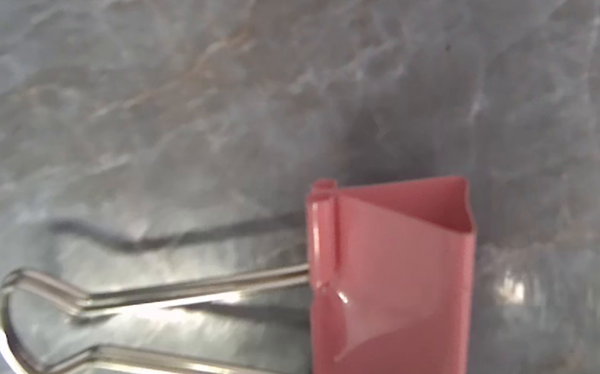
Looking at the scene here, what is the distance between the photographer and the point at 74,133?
0.091 metres

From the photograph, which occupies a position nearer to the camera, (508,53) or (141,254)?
(508,53)

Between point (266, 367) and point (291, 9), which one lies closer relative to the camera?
point (291, 9)

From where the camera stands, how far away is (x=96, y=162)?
92mm

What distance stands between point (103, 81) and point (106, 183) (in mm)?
17

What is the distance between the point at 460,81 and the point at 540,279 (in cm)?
3.9

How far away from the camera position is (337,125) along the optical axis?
0.274 ft

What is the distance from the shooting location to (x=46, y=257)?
3.92 inches

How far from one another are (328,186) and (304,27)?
2.4cm

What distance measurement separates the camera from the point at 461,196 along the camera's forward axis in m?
0.079

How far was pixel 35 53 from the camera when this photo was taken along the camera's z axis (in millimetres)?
87

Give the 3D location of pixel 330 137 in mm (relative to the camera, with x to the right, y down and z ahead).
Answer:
(6, -8, 85)

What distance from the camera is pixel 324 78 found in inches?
3.20

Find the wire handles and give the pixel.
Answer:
(132, 299)

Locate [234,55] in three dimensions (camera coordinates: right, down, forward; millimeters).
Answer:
(-10, -20, 82)

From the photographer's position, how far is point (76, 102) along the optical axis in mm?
89
